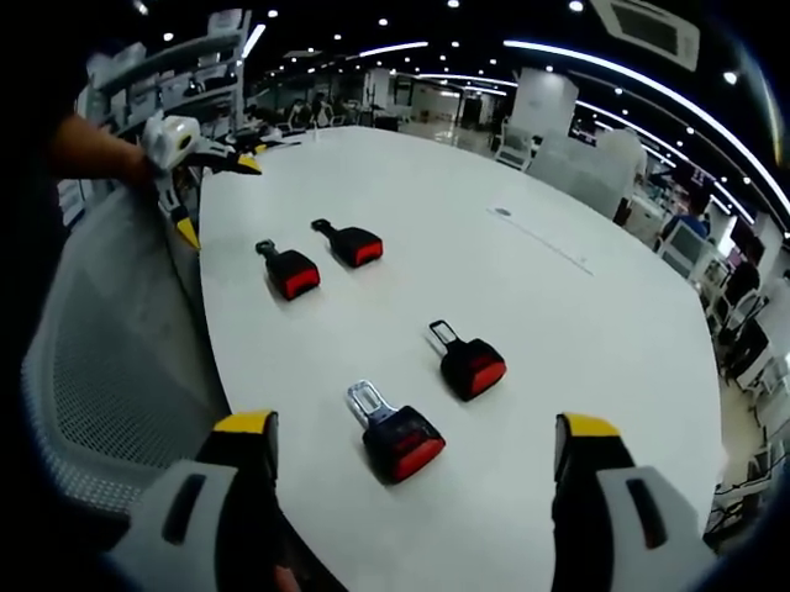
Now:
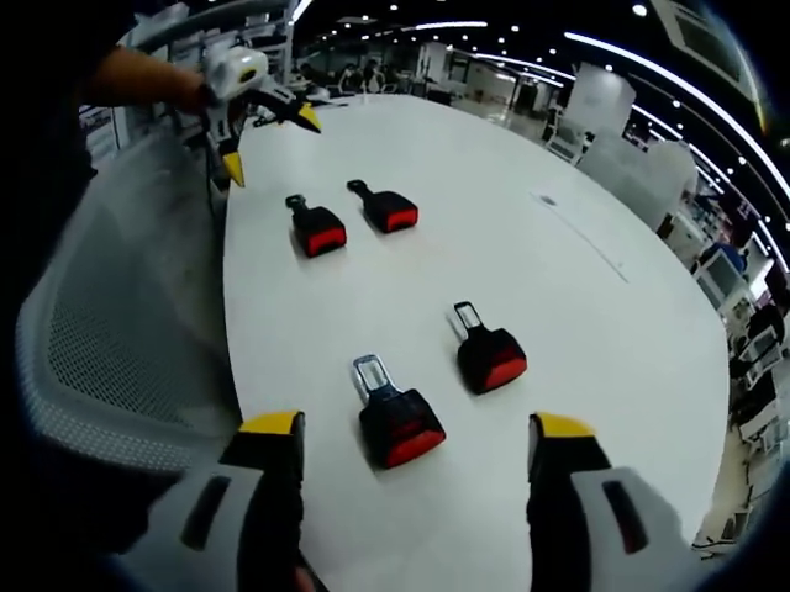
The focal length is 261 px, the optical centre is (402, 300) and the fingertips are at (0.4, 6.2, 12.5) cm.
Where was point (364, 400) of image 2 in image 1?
[364, 423]
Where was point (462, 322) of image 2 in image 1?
[439, 339]
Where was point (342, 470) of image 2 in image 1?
[356, 491]
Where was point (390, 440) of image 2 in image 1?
[395, 456]
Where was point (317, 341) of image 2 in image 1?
[309, 376]
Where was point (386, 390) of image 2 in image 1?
[382, 411]
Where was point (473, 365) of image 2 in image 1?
[456, 376]
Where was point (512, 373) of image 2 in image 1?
[494, 376]
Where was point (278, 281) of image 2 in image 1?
[261, 327]
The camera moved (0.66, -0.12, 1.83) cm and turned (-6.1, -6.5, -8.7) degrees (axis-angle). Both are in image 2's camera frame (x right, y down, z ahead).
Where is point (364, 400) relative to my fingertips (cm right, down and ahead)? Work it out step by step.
In image 1: (364, 423)
Lens distortion: too large to triangulate
Depth ≈ 19.2 cm
Right of the camera ≈ -3.0 cm
Down from the camera ≈ 7.8 cm
From the fingertips = (right, down, depth) − fingertips = (-3.0, 7.8, 19.2) − (0.4, 6.2, 12.5) = (-3.4, 1.6, 6.7) cm
Between the fingers? no
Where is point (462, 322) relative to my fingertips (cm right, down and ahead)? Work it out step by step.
In image 1: (439, 339)
Lens distortion: small
With the camera's turn undone = (439, 339) rotated by (6.1, 6.5, 8.7) degrees = (465, 319)
Disparity in x = 465 − 462 = 3 px, too small to triangulate
Depth ≈ 24.0 cm
Right of the camera = (x − centre x) × depth ÷ focal length = (462 − 402) × 24.0 ÷ 261 = 5.5 cm
Down from the camera = (y − centre y) × depth ÷ focal length = (322 − 300) × 24.0 ÷ 261 = 2.0 cm
From the fingertips = (right, down, depth) − fingertips = (5.5, 2.0, 24.0) − (0.4, 6.2, 12.5) = (5.1, -4.2, 11.5) cm
Between the fingers? no
